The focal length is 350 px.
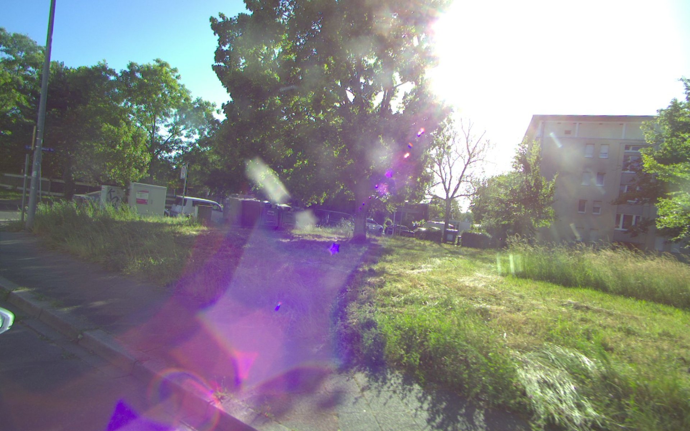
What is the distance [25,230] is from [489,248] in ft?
101

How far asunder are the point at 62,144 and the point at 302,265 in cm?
2391

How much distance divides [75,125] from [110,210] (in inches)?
518

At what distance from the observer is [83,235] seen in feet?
27.7

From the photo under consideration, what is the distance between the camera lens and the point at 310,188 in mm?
14584

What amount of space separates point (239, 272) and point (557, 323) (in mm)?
5244

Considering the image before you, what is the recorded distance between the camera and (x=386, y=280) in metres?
6.94

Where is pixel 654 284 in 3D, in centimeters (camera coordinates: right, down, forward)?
(796, 147, 917)

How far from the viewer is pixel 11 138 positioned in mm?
21259

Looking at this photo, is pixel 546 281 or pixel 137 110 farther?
pixel 137 110

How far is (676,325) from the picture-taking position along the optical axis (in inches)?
235

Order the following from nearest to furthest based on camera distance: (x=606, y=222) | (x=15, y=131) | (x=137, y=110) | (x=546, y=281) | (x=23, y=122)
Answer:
1. (x=546, y=281)
2. (x=15, y=131)
3. (x=23, y=122)
4. (x=137, y=110)
5. (x=606, y=222)

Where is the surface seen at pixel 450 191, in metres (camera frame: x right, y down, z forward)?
(10.03, -3.17, 34.33)

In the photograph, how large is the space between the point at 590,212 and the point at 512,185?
1856cm

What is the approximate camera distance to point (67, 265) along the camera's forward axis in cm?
646

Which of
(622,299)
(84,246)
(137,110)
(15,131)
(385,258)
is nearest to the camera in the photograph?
(84,246)

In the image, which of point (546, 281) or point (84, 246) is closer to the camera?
point (84, 246)

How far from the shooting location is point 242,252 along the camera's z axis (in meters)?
9.07

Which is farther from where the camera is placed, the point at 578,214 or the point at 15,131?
the point at 578,214

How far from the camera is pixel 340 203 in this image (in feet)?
150

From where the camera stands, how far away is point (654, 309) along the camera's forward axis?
7.57 m

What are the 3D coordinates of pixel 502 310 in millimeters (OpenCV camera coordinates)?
(2470, 1301, 5618)

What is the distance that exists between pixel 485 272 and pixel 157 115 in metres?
26.6
